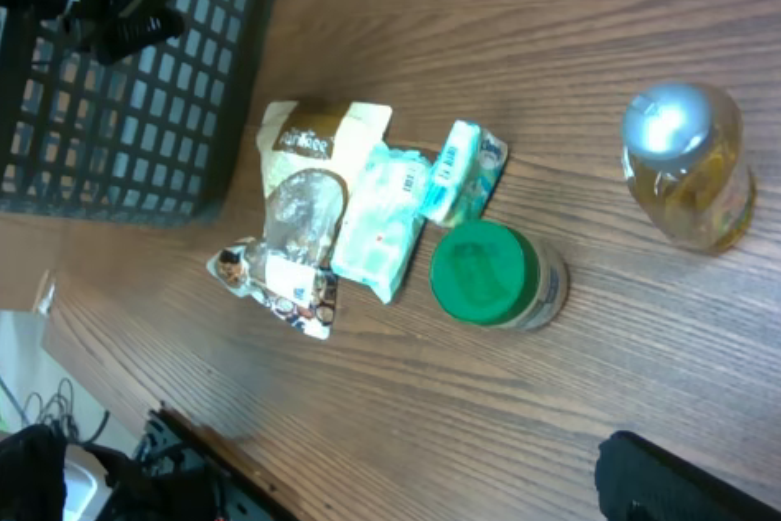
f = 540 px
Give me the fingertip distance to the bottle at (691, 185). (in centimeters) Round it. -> 20 centimetres
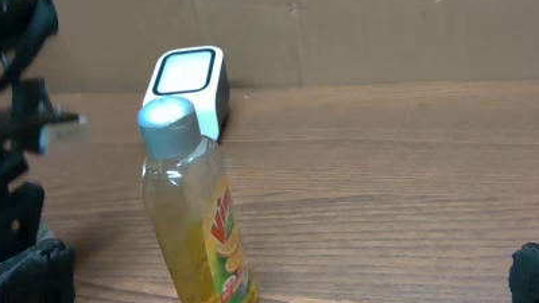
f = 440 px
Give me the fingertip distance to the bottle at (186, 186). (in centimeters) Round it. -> 16 centimetres
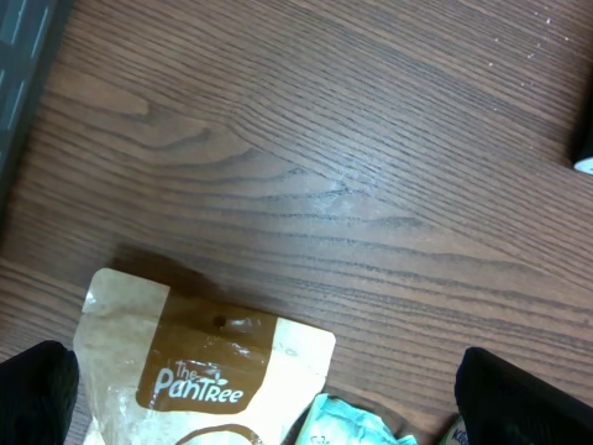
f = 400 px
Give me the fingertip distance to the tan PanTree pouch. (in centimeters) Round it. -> 14 centimetres
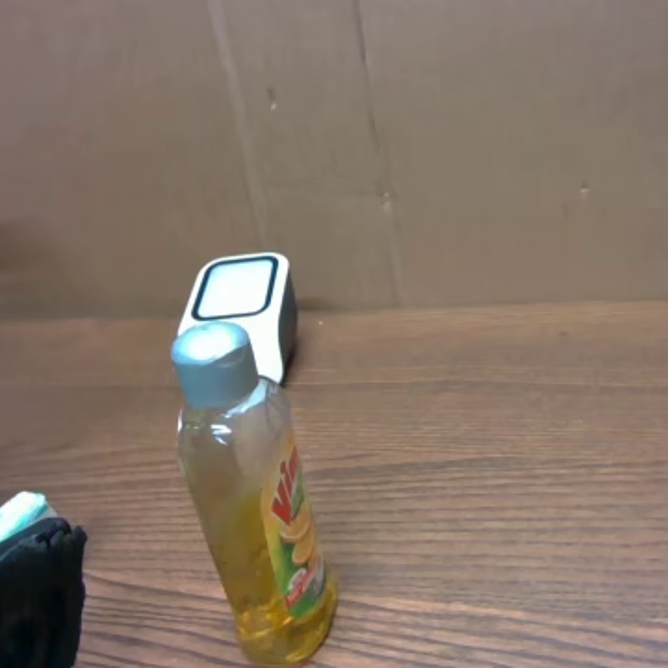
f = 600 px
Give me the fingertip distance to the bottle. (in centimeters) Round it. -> 16 centimetres
